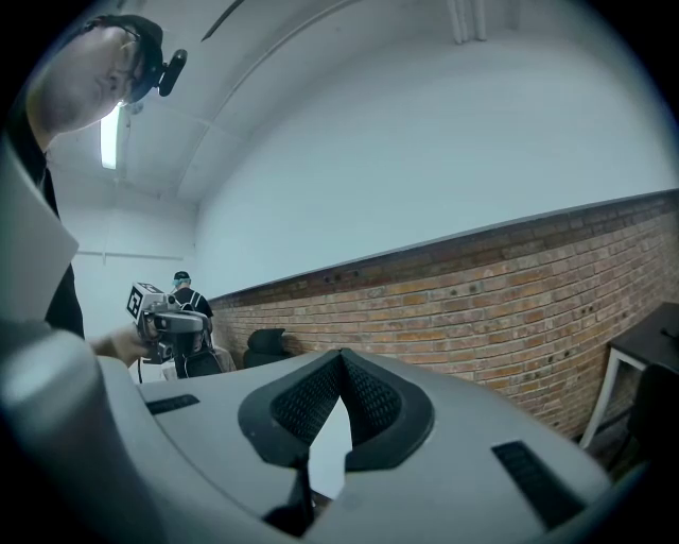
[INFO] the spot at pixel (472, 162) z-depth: 46cm
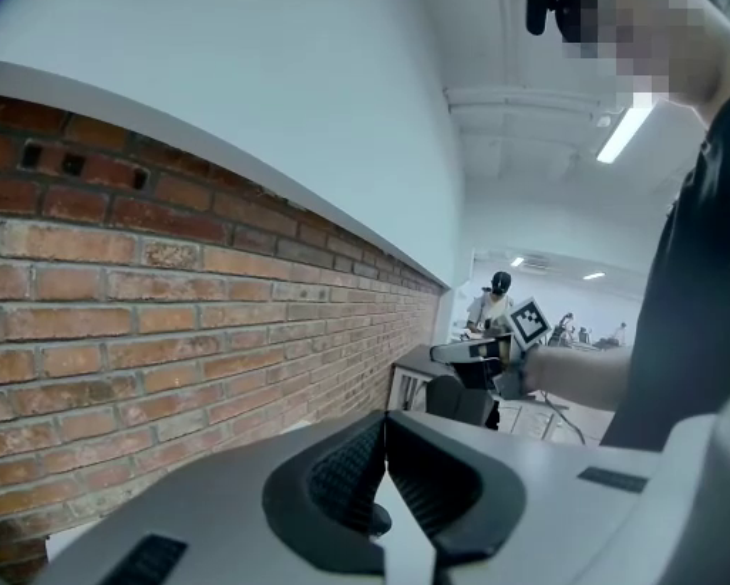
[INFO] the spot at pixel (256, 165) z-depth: 33cm
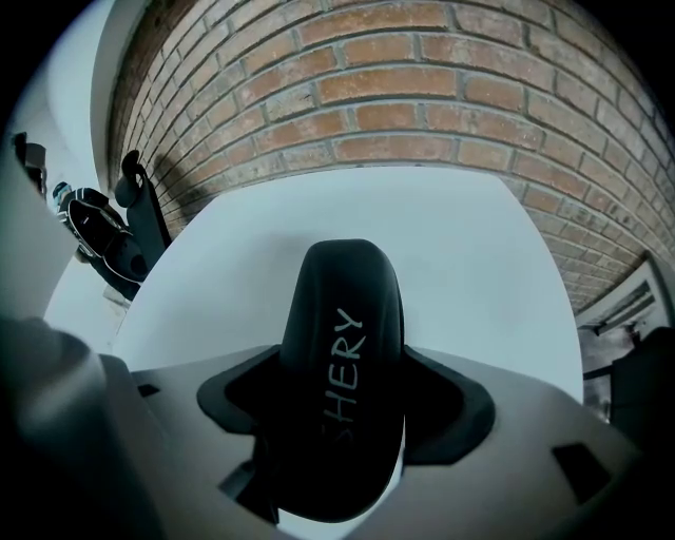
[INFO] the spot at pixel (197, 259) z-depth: 26cm
